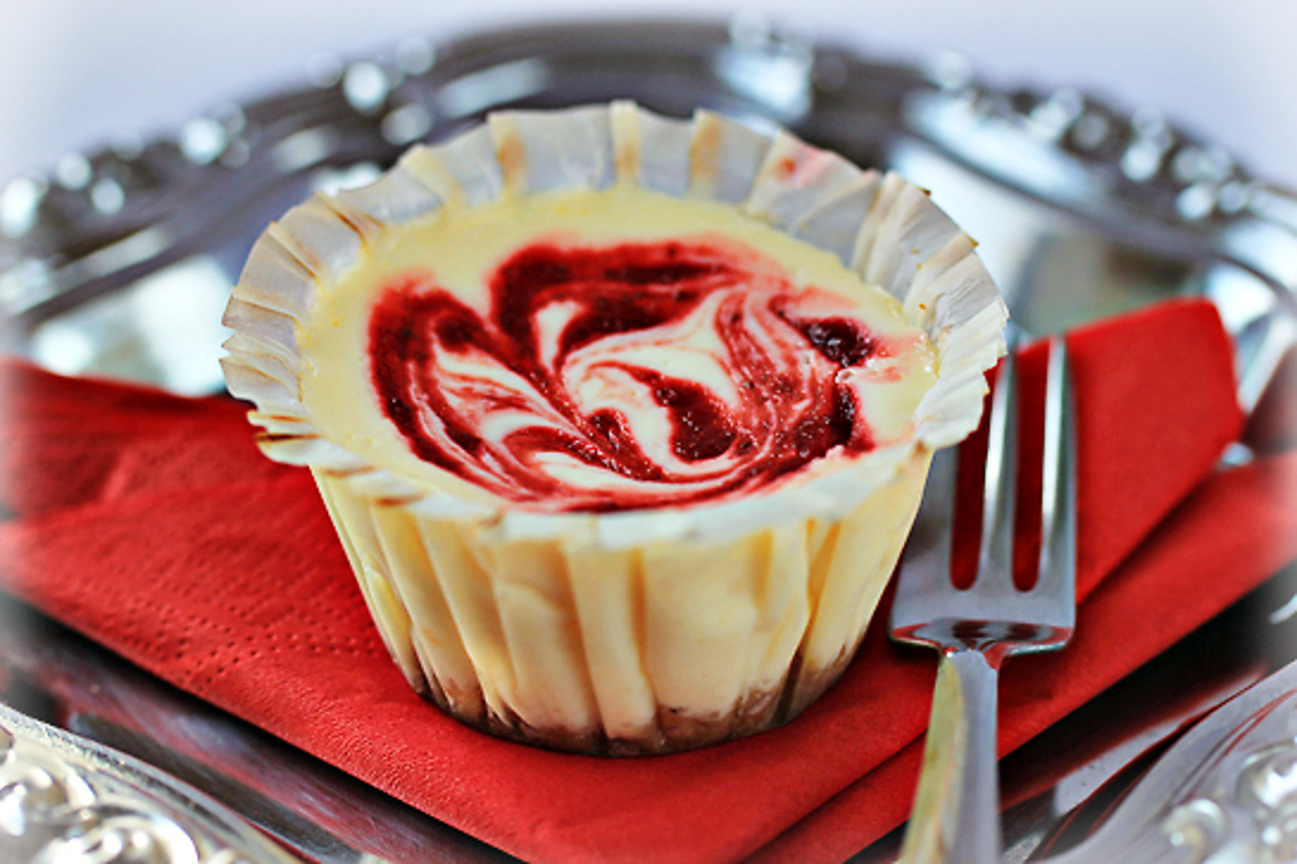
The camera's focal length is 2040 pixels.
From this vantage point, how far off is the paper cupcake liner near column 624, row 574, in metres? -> 0.168 m
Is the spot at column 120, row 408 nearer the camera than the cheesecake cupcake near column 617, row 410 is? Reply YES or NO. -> NO
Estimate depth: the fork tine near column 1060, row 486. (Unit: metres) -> 0.208 m
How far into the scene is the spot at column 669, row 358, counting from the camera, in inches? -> 7.9 in
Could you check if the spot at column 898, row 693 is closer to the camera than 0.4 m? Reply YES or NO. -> YES
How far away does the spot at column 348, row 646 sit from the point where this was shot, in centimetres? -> 19.5 cm
